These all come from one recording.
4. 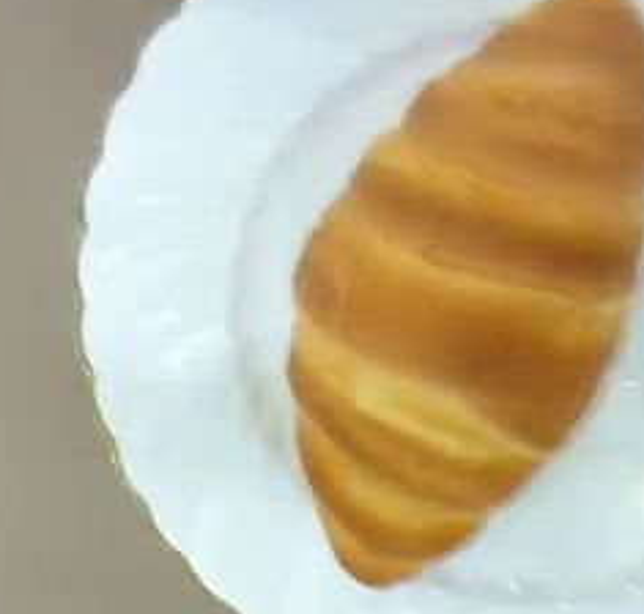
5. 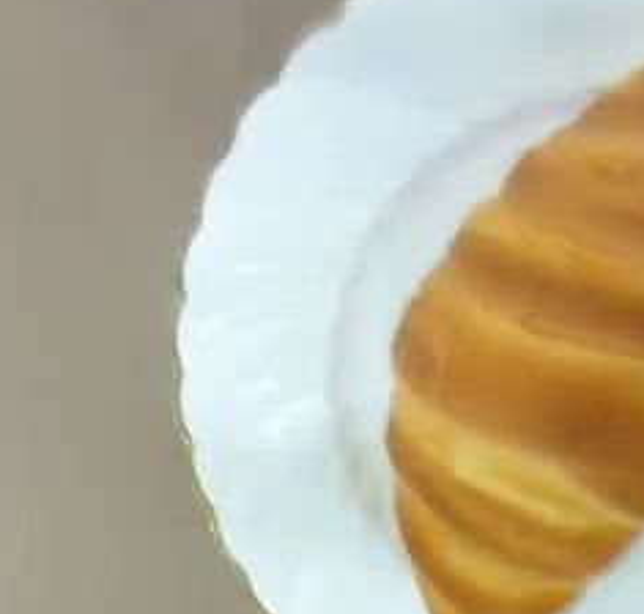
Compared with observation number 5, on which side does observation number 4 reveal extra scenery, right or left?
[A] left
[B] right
B
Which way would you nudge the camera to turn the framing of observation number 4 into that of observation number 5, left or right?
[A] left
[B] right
A
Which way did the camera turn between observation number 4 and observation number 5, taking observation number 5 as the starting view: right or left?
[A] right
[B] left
A
